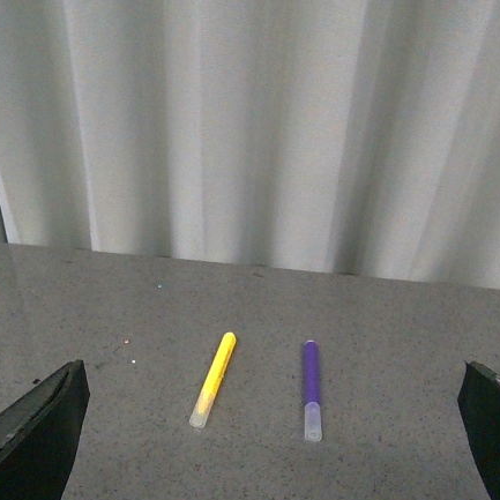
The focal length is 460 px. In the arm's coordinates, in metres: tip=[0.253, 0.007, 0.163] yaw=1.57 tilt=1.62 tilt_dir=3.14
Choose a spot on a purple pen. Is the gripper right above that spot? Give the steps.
Purple pen: pixel (313, 422)
Where the gripper would land: below the picture
Offset right in the picture ~ 0.079 m
Offset up in the picture ~ 0.242 m
Picture right, in the arm's axes = (cos(yaw), sin(yaw)) = (cos(1.57), sin(1.57)) = (0.001, 1.000)
Picture up, in the arm's axes = (-sin(yaw), cos(yaw)) = (-1.000, 0.001)
Move = offset right * picture right + offset up * picture up = 0.079 * (0.001, 1.000) + 0.242 * (-1.000, 0.001) = (-0.242, 0.079) m
New position = tip + move = (0.253, 0.007) + (-0.242, 0.079) = (0.011, 0.086) m
Distance to move = sqrt((-0.242)**2 + 0.079**2) = 0.255 m
Lined up (within 0.02 m)? 0.255 >= 0.02, so no
